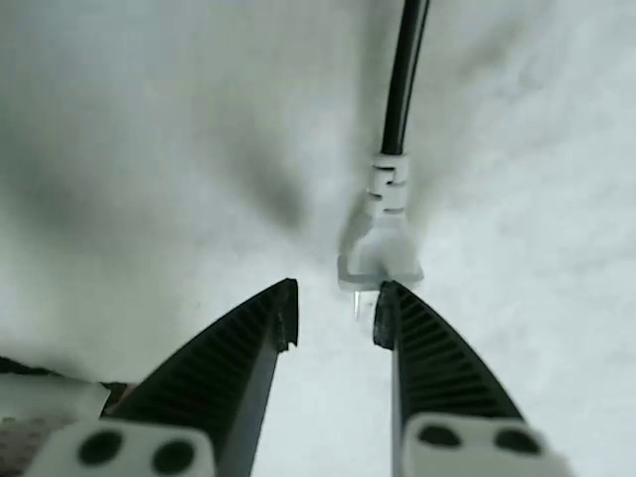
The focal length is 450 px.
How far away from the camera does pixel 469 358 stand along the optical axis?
97mm

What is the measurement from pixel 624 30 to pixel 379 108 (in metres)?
0.06

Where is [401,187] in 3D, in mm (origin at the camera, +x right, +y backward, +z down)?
(24, -119, -12)

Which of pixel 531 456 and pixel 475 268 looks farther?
pixel 475 268

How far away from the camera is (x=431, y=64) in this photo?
0.11m

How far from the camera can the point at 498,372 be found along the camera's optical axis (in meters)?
0.15

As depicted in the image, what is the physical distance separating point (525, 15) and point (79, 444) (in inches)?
4.84

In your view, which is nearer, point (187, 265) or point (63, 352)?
point (187, 265)

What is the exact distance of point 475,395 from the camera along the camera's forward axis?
0.284 feet

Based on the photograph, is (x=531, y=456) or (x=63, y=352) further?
(x=63, y=352)

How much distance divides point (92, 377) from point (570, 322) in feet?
0.54

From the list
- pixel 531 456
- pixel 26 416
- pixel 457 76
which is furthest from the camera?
pixel 26 416

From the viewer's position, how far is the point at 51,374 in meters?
0.17

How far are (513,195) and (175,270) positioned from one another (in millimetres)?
102

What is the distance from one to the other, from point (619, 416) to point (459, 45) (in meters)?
0.14

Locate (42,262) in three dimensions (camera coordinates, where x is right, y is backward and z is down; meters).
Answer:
(-0.085, -0.143, 0.010)

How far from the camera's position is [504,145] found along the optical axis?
11.7cm

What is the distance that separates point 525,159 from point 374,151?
0.04 m

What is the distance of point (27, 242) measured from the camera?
0.458 feet

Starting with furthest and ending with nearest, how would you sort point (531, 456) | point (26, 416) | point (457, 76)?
point (26, 416) → point (457, 76) → point (531, 456)

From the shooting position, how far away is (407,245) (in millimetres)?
129

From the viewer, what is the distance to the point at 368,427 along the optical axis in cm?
17.0

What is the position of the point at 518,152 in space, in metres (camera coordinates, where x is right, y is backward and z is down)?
(0.053, -0.118, -0.021)
